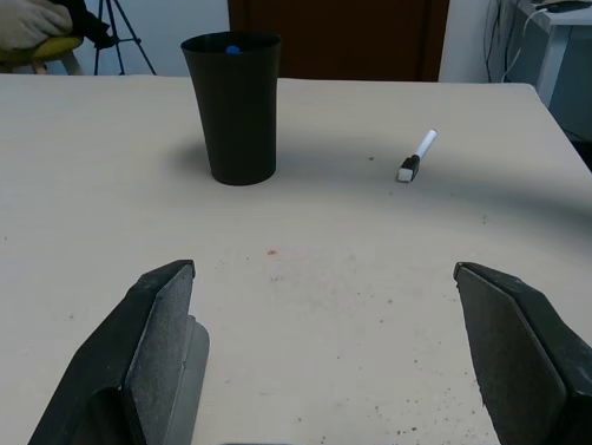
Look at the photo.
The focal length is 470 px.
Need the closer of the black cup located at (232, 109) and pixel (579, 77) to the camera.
black cup located at (232, 109)
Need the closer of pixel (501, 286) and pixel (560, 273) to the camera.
pixel (501, 286)
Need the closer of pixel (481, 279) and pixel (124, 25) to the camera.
pixel (481, 279)
